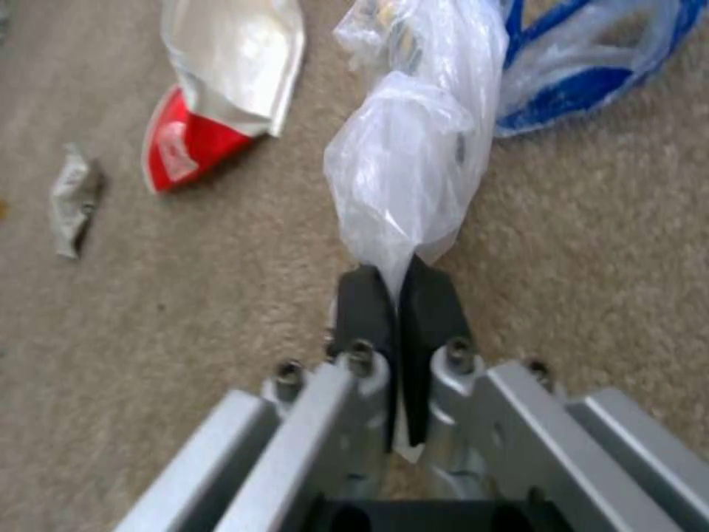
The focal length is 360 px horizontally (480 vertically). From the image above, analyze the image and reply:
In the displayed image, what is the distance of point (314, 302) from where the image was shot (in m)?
0.184

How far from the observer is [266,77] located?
24.9 centimetres

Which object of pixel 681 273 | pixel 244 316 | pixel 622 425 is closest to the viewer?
pixel 622 425

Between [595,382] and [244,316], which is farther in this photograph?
[244,316]

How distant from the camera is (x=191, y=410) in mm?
196

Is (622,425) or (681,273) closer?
(622,425)

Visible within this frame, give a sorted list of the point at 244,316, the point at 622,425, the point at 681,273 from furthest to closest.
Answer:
the point at 244,316
the point at 681,273
the point at 622,425

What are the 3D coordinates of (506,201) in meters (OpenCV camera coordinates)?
(0.066, -0.020, 0.157)

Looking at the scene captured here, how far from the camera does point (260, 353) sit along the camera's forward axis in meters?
0.189

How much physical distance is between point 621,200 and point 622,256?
1.8cm

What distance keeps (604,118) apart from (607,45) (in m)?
0.022

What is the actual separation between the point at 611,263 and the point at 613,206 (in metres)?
0.018

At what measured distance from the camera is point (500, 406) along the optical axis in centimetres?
7.6

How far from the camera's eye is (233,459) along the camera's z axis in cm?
6.9

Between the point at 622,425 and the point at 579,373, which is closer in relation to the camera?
the point at 622,425

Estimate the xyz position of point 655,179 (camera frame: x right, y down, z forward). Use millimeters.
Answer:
(112, -23, 134)

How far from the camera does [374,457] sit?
94mm

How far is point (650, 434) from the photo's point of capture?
2.64 inches

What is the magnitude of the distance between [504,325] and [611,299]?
0.120 ft

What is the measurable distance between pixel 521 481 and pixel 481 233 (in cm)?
9.8

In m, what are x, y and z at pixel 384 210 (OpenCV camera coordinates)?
(0.010, -0.013, 0.125)

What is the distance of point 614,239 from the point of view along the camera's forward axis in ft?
0.436

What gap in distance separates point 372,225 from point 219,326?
0.124 metres
